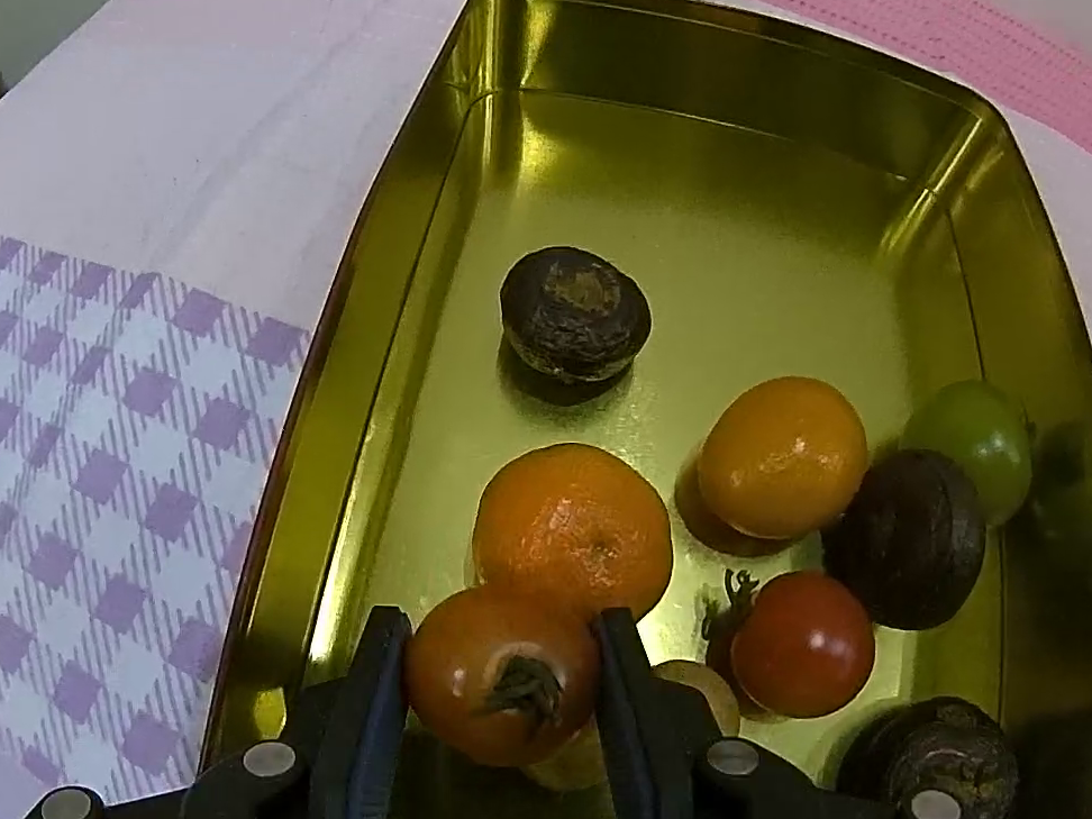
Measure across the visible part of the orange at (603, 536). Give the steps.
True size ≈ 3.9 cm
Endpoints: (481, 495), (672, 559)
Size in the image = √((672 − 481)² + (559 − 495)²) = 201 px
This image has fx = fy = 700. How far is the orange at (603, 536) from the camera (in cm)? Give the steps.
Depth = focal length × true size ÷ size in the image = 700 × 3.9 ÷ 201 = 13.6 cm
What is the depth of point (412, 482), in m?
0.162
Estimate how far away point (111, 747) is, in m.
0.135
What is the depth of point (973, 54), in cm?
25.7
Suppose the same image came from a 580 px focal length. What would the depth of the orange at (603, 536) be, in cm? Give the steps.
Depth = focal length × true size ÷ size in the image = 580 × 3.9 ÷ 201 = 11.3 cm
